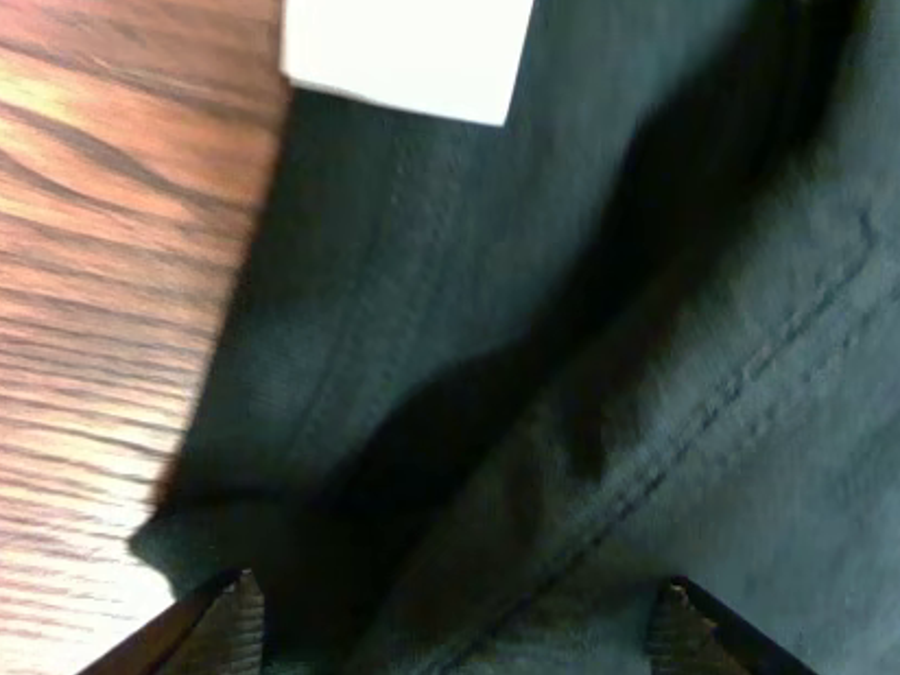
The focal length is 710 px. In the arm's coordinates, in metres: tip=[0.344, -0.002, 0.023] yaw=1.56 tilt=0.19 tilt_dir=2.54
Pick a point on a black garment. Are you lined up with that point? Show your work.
Black garment: pixel (711, 330)
Going straight down, the gripper lands at: (445, 539)
Offset right in the image ≈ 0.041 m
Offset up in the image ≈ 0.032 m
Image right, in the arm's axes = (cos(yaw), sin(yaw)) = (cos(1.56), sin(1.56)) = (0.011, 1.000)
Image up, in the arm's axes = (-sin(yaw), cos(yaw)) = (-1.000, 0.011)
Move = offset right × image right + offset up × image up = 0.041 × (0.011, 1.000) + 0.032 × (-1.000, 0.011) = (-0.032, 0.041) m
Target = tip + move = (0.344, -0.002) + (-0.032, 0.041) = (0.312, 0.039) m
Length of the move = √((-0.032)² + 0.041²) = 0.052 m
Lined up (within 0.02 m)? 0.052 ≥ 0.02, so no
